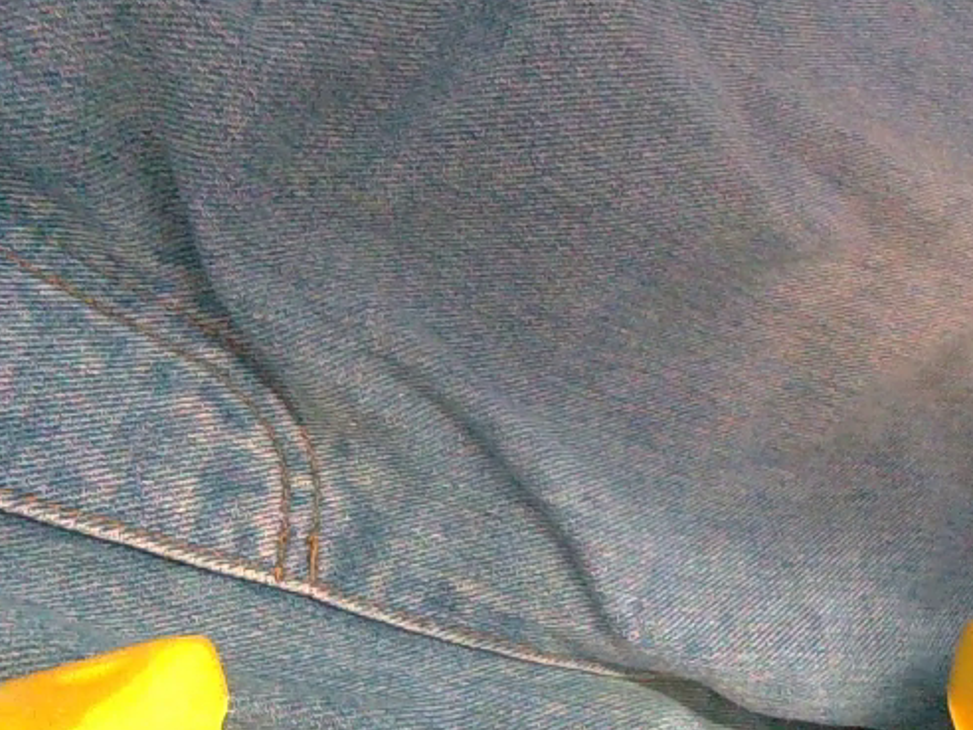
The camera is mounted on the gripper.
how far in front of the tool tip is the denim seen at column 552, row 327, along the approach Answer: About 3.2 inches.
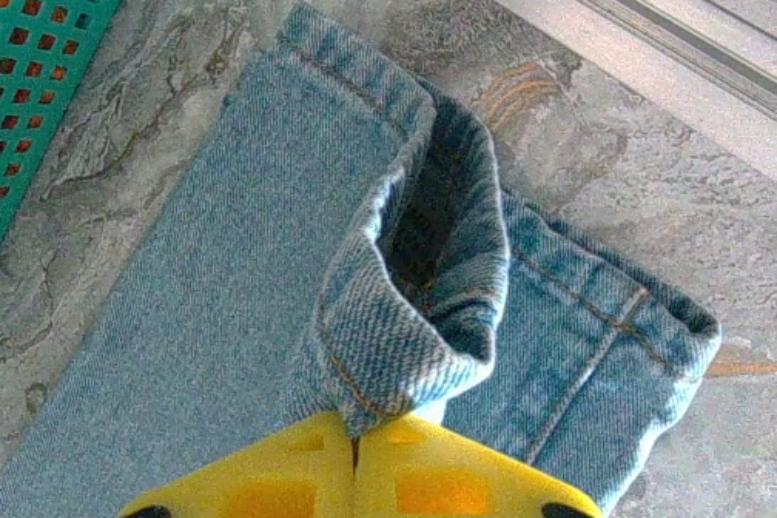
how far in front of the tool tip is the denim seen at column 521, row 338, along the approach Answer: About 2.7 inches.
